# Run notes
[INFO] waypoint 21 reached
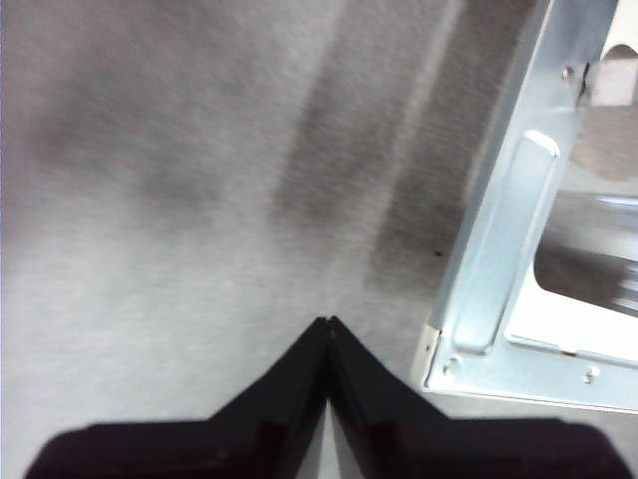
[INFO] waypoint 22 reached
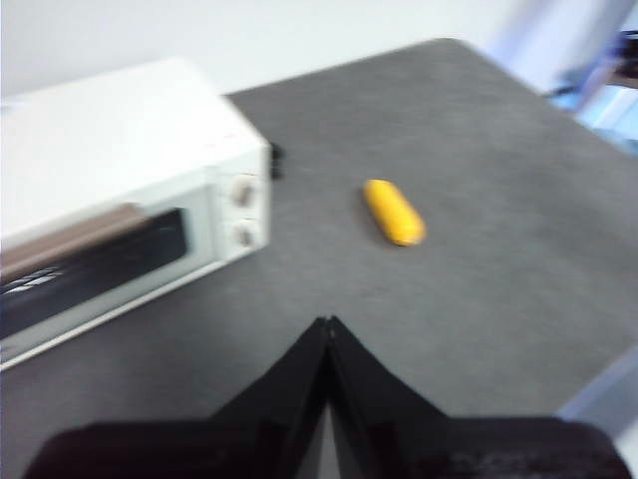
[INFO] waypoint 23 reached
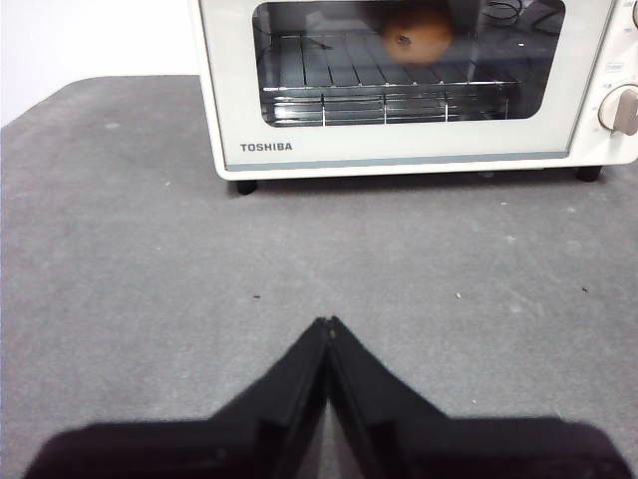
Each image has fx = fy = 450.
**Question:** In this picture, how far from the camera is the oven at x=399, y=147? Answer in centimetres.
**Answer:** 37.5 centimetres

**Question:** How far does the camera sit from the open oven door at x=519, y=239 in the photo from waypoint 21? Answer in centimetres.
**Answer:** 14.5 centimetres

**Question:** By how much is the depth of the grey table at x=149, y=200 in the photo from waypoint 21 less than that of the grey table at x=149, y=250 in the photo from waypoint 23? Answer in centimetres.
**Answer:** 19.7 centimetres

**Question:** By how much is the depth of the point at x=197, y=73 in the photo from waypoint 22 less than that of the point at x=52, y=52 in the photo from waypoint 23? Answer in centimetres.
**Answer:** 14.1 centimetres

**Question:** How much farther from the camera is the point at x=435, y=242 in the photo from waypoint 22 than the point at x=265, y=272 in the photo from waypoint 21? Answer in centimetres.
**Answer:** 51.6 centimetres

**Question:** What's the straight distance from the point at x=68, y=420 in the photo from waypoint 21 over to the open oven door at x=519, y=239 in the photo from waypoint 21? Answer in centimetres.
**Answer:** 15.8 centimetres

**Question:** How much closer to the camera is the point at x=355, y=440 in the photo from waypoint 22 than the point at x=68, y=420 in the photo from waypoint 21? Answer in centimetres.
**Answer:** 6.6 centimetres

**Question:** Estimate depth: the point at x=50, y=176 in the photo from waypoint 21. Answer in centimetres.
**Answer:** 13.3 centimetres

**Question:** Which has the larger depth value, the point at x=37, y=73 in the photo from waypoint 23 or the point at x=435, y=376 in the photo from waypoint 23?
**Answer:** The point at x=37, y=73 in the photo from waypoint 23

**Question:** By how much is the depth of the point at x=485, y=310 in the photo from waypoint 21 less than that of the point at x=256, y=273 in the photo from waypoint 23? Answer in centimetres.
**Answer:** 16.7 centimetres

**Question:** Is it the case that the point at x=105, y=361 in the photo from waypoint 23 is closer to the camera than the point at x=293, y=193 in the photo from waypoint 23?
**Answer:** Yes

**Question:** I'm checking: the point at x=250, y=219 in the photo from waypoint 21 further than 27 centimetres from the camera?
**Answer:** No

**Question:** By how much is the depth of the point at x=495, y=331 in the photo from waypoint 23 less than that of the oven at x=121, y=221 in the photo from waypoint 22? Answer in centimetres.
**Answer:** 14.1 centimetres

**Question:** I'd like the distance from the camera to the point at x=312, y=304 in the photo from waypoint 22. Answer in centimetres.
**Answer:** 59.5 centimetres

